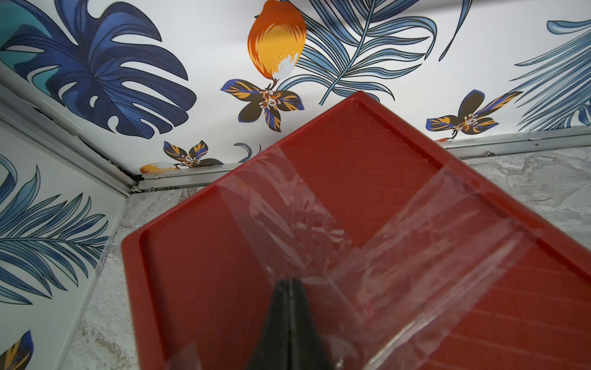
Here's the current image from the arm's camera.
How far does the camera sit from the surface at x=170, y=293? (Unit: mm) Answer in JSON. Answer: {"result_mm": 98}
Compare the surface at x=451, y=59 with the surface at x=522, y=289: which one is closer to the camera? Answer in JSON. Answer: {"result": "surface at x=522, y=289"}
Depth to the surface at x=349, y=194, please. (Unit: mm) Answer in JSON. Answer: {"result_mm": 114}
